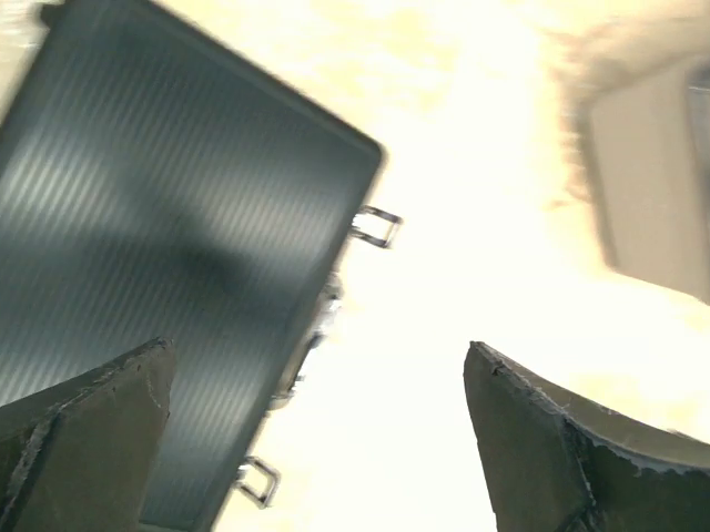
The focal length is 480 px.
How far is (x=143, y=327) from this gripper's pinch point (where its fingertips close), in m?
0.17

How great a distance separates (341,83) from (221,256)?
0.17 metres

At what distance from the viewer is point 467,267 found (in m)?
0.44

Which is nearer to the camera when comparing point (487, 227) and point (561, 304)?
point (487, 227)

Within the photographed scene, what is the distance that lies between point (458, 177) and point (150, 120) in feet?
0.86

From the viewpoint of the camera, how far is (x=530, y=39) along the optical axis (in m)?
0.44

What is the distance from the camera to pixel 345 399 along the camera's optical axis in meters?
0.41

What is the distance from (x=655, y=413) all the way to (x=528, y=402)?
0.61 metres

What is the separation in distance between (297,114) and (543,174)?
274 mm

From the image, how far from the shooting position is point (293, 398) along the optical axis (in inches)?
15.29

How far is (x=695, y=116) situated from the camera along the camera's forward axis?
1.204 feet

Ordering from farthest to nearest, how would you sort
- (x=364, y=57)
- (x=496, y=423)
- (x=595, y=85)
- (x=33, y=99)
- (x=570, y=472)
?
(x=595, y=85) > (x=364, y=57) > (x=33, y=99) > (x=496, y=423) > (x=570, y=472)

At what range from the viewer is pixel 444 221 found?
16.71 inches

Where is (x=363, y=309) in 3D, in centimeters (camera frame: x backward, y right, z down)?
(-40.3, 0.7, 3.7)

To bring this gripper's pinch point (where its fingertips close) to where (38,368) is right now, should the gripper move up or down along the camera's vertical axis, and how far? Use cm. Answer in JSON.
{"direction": "down", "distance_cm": 3.1}

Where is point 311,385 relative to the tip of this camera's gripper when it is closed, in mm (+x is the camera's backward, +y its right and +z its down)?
(-245, -26, 73)

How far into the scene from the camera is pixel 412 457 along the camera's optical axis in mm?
445

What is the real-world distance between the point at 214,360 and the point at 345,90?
0.23 m

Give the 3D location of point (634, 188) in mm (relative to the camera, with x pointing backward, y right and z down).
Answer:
(-444, 258, -71)

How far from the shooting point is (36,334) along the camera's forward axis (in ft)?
0.83

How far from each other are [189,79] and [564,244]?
385mm

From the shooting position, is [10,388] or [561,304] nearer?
[10,388]

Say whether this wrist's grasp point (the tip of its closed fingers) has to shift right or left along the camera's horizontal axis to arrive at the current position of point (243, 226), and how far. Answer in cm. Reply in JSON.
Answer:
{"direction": "left", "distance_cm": 5.7}

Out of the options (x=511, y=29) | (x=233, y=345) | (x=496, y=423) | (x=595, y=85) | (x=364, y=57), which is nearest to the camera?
(x=496, y=423)

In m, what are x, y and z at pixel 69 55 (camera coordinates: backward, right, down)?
(-0.240, -0.147, -0.108)

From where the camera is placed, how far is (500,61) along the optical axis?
16.77 inches
